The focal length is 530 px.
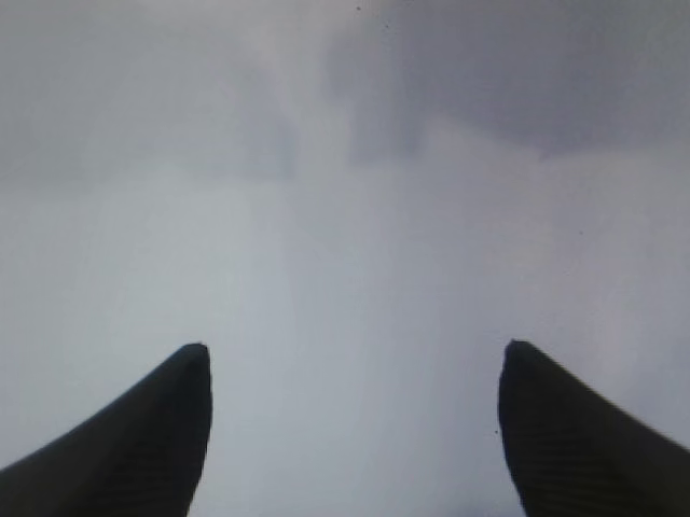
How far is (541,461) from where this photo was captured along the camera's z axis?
98 mm

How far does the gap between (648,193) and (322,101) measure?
14.3 cm

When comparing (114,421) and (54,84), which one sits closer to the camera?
(114,421)

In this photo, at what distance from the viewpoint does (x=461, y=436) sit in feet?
0.84

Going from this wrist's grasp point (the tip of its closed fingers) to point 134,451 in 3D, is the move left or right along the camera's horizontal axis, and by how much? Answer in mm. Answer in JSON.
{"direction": "left", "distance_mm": 34}

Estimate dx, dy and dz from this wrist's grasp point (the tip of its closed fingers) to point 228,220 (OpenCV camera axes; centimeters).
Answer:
(-5.2, -4.0, 10.3)

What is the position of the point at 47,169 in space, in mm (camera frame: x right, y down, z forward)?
(-119, -28, 214)

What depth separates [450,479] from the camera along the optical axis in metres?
0.26

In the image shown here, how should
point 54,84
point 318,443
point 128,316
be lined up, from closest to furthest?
point 54,84
point 128,316
point 318,443

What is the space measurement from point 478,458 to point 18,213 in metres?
0.23

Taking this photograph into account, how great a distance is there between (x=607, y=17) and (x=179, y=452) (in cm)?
21.4

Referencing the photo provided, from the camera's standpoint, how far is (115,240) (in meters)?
0.22

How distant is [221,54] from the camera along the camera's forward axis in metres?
0.21

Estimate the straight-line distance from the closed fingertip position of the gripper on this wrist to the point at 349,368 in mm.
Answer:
126

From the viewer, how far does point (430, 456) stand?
25.7cm

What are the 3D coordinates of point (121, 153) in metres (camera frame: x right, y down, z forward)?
(-0.090, -0.035, 0.214)

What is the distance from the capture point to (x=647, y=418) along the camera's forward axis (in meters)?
0.26

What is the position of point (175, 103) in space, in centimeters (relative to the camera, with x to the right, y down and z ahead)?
(-6.7, -5.4, 21.0)

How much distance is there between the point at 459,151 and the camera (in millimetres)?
220

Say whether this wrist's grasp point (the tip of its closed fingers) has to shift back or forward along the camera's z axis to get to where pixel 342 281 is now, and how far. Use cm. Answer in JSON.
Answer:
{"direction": "forward", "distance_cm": 11.2}

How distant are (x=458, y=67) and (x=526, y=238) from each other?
3.09 inches

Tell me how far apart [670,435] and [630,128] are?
0.497ft

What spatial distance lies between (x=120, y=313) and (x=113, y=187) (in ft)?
0.18

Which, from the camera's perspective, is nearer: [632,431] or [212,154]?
[632,431]

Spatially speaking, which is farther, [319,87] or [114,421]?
[319,87]

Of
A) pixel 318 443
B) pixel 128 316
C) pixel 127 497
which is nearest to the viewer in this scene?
pixel 127 497

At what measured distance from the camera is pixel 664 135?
0.22 m
